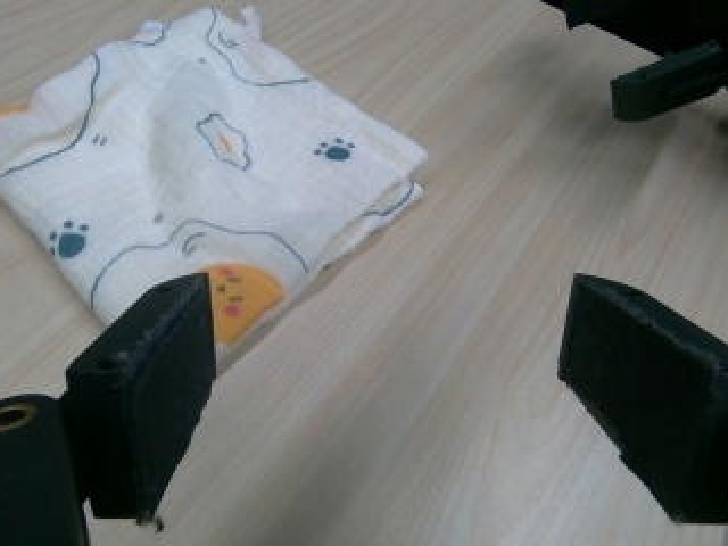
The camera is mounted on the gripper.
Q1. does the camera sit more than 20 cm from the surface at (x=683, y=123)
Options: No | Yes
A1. Yes

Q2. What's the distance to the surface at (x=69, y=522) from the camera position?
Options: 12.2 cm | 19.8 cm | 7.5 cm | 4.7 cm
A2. 4.7 cm

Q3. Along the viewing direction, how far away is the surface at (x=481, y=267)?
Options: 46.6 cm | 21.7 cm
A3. 21.7 cm

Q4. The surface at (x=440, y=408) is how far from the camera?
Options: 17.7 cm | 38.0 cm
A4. 17.7 cm

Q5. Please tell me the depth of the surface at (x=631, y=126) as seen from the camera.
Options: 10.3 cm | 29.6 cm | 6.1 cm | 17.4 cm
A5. 29.6 cm

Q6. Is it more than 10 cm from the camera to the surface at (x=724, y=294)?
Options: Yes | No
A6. Yes

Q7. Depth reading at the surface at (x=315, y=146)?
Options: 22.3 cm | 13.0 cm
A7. 22.3 cm

